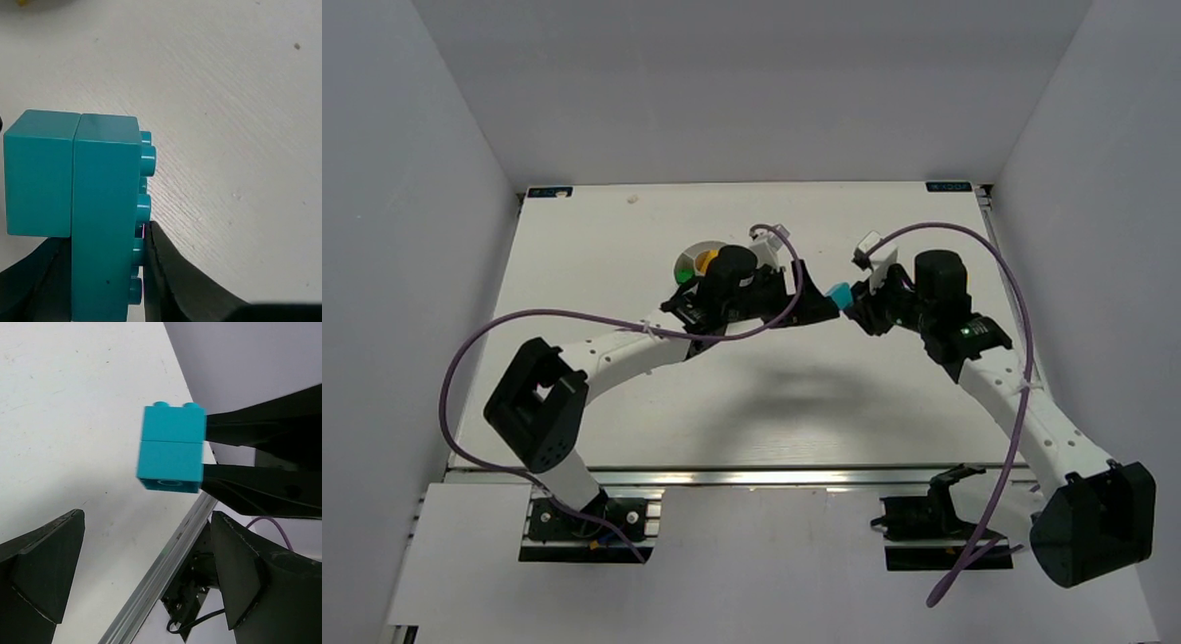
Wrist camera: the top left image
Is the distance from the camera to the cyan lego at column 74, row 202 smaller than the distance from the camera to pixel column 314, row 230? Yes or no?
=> yes
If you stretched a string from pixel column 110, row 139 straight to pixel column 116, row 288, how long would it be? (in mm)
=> approximately 49 millimetres
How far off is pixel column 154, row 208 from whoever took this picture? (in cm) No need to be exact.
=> approximately 33 centimetres
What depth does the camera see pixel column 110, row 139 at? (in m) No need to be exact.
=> approximately 0.11 metres
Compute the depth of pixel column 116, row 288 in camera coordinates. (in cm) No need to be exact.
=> approximately 13 centimetres
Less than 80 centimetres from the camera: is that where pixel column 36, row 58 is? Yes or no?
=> yes
